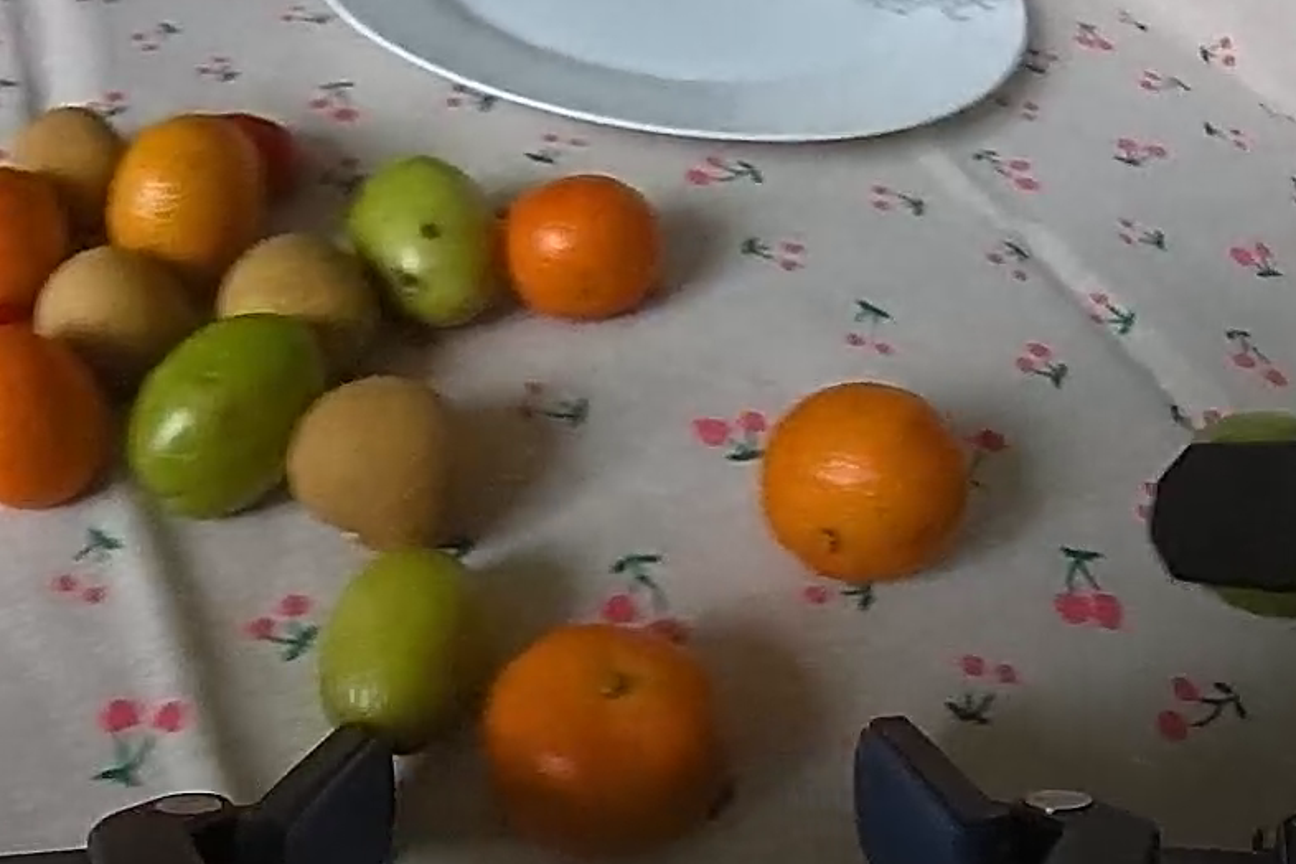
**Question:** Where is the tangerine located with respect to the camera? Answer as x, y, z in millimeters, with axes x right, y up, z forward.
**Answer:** (-4, -35, 152)

